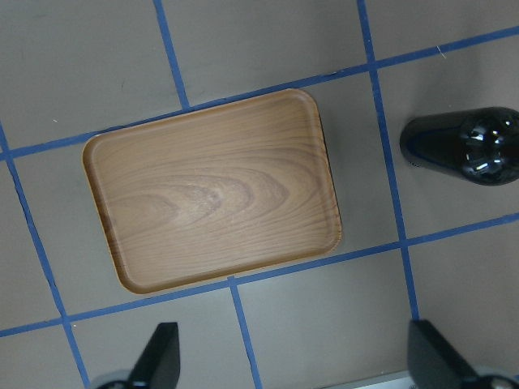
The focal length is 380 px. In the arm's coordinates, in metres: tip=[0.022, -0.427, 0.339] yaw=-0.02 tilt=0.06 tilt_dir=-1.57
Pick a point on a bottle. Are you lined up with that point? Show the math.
Bottle: at (469, 145)
Going straight down, the gripper lands at: (270, 196)
Error right in the picture: about 0.180 m
Error up in the picture: about 0.070 m
Picture right, in the arm's axes = (cos(yaw), sin(yaw)) = (cos(-0.02), sin(-0.02)) = (1.000, -0.020)
Picture up, in the arm's axes = (-sin(yaw), cos(yaw)) = (0.020, 1.000)
Move = error right * picture right + error up * picture up = 0.180 * (1.000, -0.020) + 0.070 * (0.020, 1.000) = (0.181, 0.066) m
New position = tip + move = (0.022, -0.427) + (0.181, 0.066) = (0.203, -0.361) m
Length of the move = sqrt(0.181^2 + 0.066^2) = 0.193 m
Lined up (within 0.02 m)? 0.193 >= 0.02, so no
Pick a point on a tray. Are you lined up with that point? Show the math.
Tray: at (219, 190)
Going straight down, the gripper lands at: (270, 196)
Error right in the picture: about -0.068 m
Error up in the picture: about 0.009 m
Picture right, in the arm's axes = (cos(yaw), sin(yaw)) = (cos(-0.02), sin(-0.02)) = (1.000, -0.020)
Picture up, in the arm's axes = (-sin(yaw), cos(yaw)) = (0.020, 1.000)
Move = error right * picture right + error up * picture up = -0.068 * (1.000, -0.020) + 0.009 * (0.020, 1.000) = (-0.068, 0.010) m
New position = tip + move = (0.022, -0.427) + (-0.068, 0.010) = (-0.046, -0.417) m
Length of the move = sqrt((-0.068)^2 + 0.010^2) = 0.069 m
Lined up (within 0.02 m)? 0.069 >= 0.02, so no
